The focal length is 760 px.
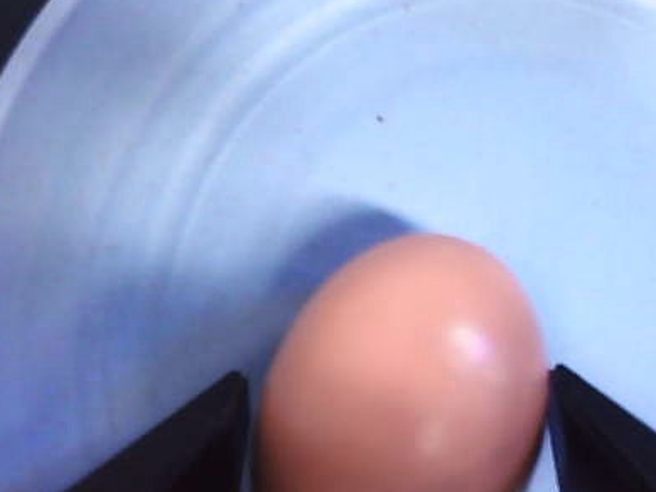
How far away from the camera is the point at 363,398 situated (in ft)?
0.35

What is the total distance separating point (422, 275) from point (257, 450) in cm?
3.6

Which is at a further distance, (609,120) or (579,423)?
(609,120)

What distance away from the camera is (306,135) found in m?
0.15

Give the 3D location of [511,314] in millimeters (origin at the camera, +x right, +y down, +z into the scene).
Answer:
(28, 11, 117)

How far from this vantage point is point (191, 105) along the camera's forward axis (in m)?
0.14

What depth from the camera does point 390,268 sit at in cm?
11.9

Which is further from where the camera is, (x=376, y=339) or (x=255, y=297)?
(x=255, y=297)

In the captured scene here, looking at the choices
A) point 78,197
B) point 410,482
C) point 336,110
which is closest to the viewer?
point 410,482

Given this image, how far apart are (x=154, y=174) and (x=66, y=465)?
0.166ft

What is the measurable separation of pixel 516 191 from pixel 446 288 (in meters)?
0.05

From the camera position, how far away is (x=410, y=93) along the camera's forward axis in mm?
155

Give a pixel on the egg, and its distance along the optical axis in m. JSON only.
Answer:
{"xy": [400, 417], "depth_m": 0.105}

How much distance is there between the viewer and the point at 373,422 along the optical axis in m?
0.11

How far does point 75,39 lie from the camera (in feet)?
0.41

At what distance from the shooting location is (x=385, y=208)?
0.15m

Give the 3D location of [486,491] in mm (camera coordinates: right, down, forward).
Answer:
(22, 34, 107)

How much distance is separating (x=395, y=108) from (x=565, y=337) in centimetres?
5.8
